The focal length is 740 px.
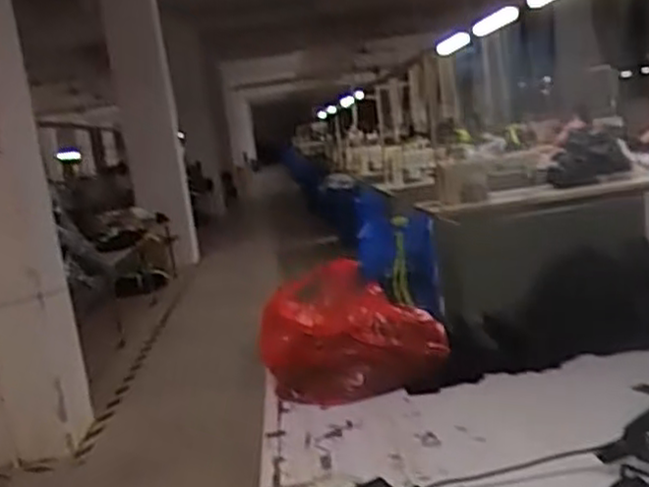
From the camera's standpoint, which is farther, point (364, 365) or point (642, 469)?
point (364, 365)

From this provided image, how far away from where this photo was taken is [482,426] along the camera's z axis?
1109 millimetres

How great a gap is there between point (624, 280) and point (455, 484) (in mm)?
713

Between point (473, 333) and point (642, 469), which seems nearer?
point (642, 469)

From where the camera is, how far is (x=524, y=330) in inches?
56.22

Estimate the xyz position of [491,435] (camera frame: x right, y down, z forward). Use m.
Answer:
(0.246, 0.284, 1.081)

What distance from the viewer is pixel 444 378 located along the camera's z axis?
132.1 centimetres

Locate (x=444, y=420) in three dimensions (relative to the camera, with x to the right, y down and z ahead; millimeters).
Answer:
(190, 279, 1153)

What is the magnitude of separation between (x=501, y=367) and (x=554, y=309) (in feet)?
0.715

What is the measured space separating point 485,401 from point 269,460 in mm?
375

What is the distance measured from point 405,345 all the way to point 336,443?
26.6 centimetres

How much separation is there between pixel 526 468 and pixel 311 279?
2.254 feet

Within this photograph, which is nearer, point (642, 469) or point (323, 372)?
point (642, 469)

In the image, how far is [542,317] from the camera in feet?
4.769

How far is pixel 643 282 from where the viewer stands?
1432 mm

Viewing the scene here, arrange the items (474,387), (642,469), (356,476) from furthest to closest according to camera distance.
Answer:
(474,387), (356,476), (642,469)

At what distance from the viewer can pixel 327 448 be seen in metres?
1.118

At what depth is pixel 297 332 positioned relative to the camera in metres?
1.405

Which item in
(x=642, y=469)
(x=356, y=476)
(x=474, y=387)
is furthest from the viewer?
(x=474, y=387)

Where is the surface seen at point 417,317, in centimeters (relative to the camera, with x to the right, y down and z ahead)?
(17.6, 14.0, 139.5)

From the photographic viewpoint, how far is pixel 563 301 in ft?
4.780

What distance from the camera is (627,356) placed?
1311mm

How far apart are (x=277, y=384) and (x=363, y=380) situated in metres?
0.172
